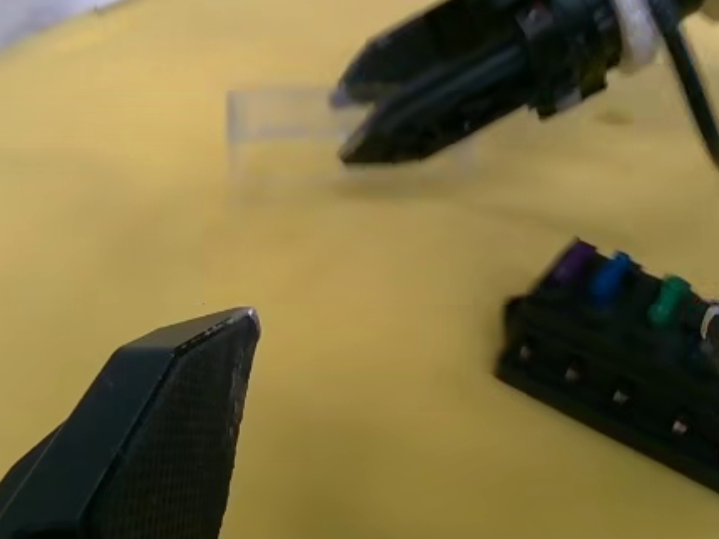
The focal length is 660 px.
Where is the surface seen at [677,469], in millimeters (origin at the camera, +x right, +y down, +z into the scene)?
(89, 56, 175)

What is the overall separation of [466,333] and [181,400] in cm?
16.0

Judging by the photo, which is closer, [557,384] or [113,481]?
[113,481]

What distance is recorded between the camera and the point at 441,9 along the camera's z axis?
25.9 cm

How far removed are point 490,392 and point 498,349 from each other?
0.02 m

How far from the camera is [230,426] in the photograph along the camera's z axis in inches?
3.56

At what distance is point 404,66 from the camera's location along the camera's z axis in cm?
26.8

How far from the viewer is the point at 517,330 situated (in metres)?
0.20

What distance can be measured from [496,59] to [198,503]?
18.2cm

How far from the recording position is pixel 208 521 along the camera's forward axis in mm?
82

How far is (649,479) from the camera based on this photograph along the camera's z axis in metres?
0.18

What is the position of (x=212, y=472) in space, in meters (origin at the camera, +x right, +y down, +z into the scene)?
(-0.018, 0.025, 0.083)

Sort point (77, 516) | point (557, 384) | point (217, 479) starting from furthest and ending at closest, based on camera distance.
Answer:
point (557, 384) > point (217, 479) > point (77, 516)

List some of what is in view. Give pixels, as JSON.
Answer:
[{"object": "cover", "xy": [287, 138]}]

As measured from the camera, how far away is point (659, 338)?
0.18 m

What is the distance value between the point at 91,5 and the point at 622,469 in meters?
0.47

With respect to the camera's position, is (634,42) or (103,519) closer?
(103,519)

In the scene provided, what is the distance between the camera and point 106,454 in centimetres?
6.3
